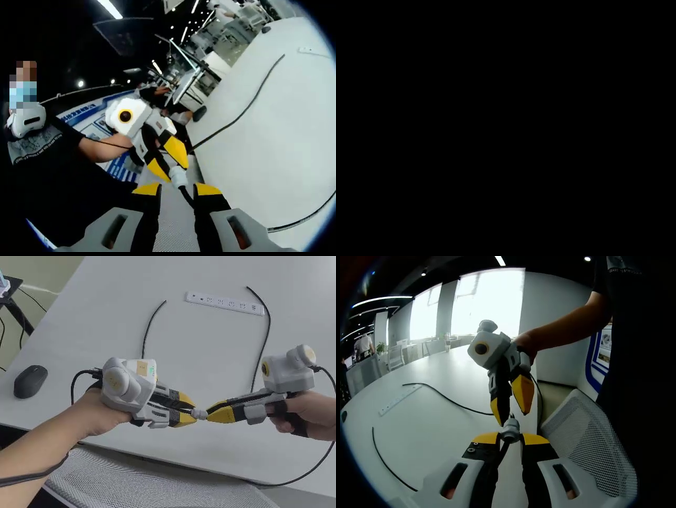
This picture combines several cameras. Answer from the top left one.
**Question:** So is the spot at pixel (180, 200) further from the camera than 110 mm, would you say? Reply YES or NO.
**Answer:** YES.

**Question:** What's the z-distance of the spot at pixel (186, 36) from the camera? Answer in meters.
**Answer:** 3.85 m.

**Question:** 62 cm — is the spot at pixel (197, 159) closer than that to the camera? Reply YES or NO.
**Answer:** YES.

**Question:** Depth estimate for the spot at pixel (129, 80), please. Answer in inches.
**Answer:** 149 in.

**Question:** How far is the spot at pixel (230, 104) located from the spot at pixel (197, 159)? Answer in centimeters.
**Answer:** 25 cm.

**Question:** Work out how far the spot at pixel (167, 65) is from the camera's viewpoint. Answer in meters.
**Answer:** 4.59 m.

